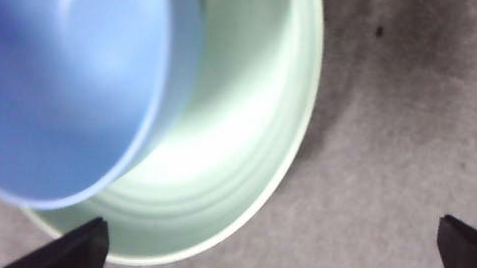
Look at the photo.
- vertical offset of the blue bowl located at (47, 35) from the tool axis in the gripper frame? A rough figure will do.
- Up by 3 centimeters.
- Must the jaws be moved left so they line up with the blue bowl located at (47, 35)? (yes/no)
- Yes.
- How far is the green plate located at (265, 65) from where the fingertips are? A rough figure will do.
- ~9 centimeters.
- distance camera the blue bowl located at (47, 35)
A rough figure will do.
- ~23 centimeters.
